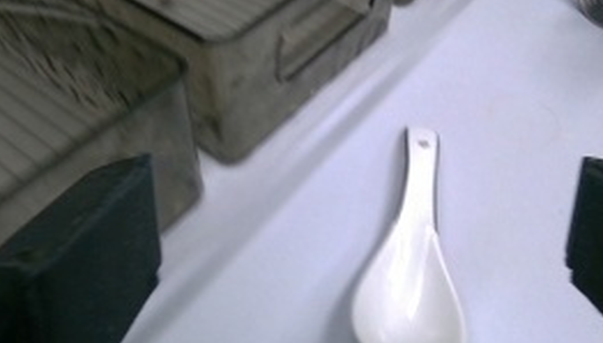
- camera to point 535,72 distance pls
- Approx. 12 in
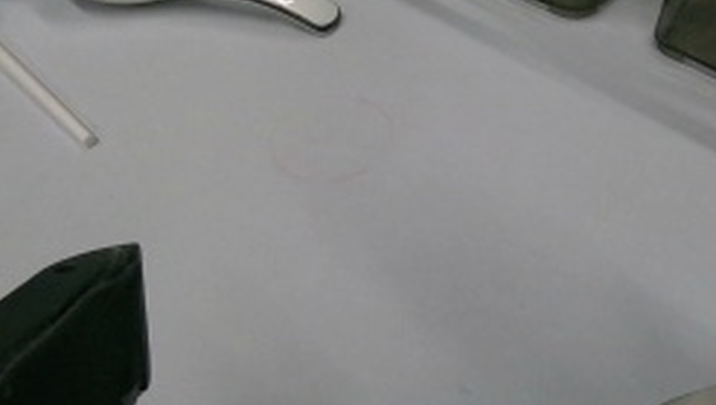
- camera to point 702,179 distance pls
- Approx. 7 in
